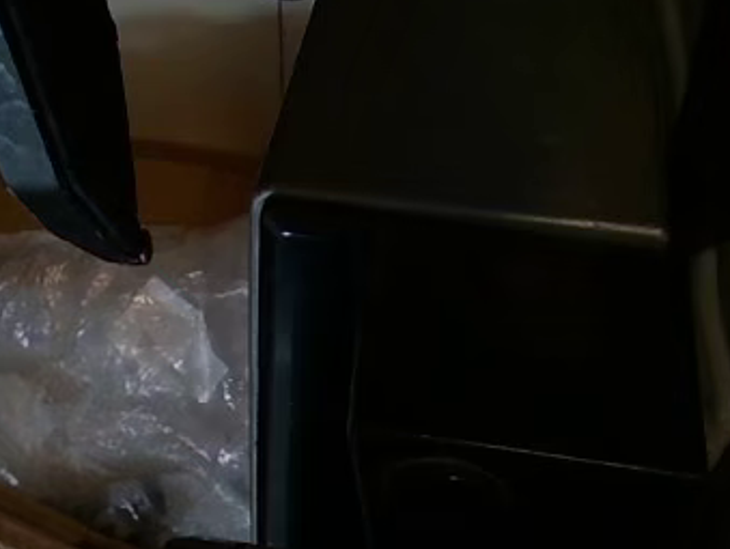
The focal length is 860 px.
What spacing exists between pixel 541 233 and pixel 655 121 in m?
0.024

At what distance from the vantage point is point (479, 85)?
11.7cm

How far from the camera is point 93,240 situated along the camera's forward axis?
0.333 ft

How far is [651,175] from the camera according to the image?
10.6cm

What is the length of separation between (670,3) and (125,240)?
86mm

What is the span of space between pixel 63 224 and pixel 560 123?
63 mm

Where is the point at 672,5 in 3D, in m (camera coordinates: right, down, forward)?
(0.045, -0.039, 0.129)

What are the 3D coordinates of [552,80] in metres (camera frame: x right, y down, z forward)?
(0.025, -0.026, 0.118)

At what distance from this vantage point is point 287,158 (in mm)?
107

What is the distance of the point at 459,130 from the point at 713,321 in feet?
0.130

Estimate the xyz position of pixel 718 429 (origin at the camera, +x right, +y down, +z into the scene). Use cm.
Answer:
(4.2, 1.8, 10.2)

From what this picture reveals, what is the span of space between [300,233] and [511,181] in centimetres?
2.6

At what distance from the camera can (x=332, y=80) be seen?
11.7 cm

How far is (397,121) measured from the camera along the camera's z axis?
0.112 m

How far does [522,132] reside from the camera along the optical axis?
11.1cm

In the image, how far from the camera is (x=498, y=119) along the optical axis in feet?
0.370

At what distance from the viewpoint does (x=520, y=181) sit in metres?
0.106
